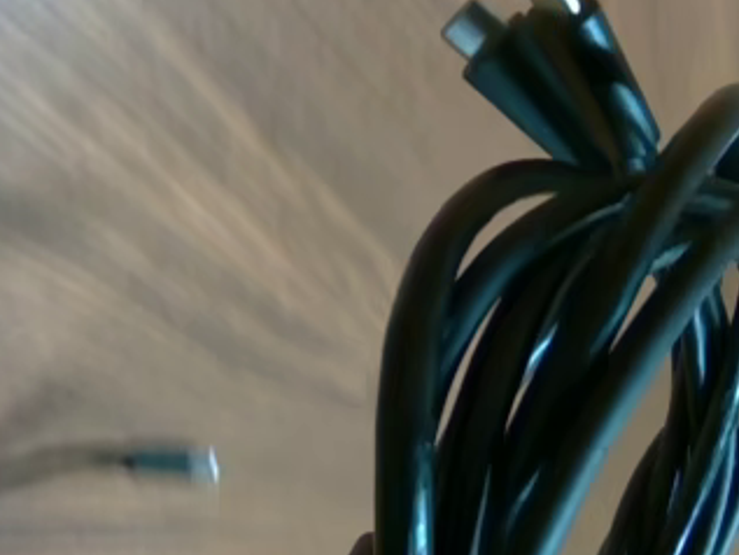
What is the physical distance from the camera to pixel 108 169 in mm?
266

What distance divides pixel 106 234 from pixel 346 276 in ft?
0.444

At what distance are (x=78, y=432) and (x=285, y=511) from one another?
159 mm

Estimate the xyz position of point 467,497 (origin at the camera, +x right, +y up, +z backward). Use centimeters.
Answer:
(1.1, -2.4, -8.0)

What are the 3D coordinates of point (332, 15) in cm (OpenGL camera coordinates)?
(-1.4, 10.4, -30.9)

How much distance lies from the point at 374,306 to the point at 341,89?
0.415 feet

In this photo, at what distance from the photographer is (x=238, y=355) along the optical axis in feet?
1.147

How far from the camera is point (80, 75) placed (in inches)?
9.74

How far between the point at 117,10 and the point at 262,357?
170mm

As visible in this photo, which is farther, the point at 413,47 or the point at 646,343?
the point at 413,47

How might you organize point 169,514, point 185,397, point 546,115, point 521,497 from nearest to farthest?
point 521,497, point 546,115, point 185,397, point 169,514

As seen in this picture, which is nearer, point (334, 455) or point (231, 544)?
point (231, 544)

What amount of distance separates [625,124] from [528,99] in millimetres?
15

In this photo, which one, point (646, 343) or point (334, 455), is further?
point (334, 455)

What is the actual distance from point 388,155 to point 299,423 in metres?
0.147

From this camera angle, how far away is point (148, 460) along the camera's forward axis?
334 millimetres

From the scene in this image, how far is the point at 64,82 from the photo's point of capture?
9.60 inches

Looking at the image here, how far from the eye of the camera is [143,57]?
0.851ft

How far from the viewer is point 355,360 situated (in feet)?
1.373

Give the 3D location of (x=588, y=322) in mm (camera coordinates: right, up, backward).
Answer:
(24, -5, -81)

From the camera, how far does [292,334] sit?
37.2 cm

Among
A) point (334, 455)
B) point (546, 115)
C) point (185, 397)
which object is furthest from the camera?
point (334, 455)

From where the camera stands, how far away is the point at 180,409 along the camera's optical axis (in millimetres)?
336
